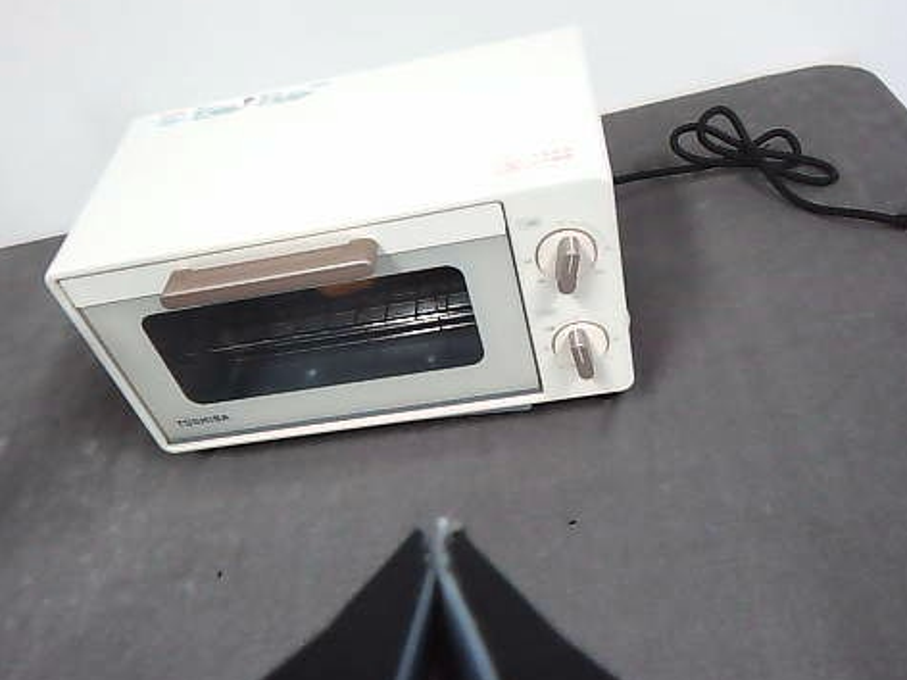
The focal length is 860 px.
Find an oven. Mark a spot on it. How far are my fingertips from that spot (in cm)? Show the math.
Where the fingertips would meet: at (442, 548), depth ≈ 13.4 cm
Oven: at (354, 248), depth ≈ 51.5 cm
Ahead = object depth - fingertip depth = 51.5 - 13.4 = 38.1 cm
Right of the fingertips ≈ -5.3 cm
Down from the fingertips ≈ -10.5 cm
Straight-line distance = √(ahead² + right² + down²) = √(38.1² + (-5.3)² + (-10.5)²) = 39.9 cm
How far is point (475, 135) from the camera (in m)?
0.553
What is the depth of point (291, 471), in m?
0.659
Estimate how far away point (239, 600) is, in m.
0.584
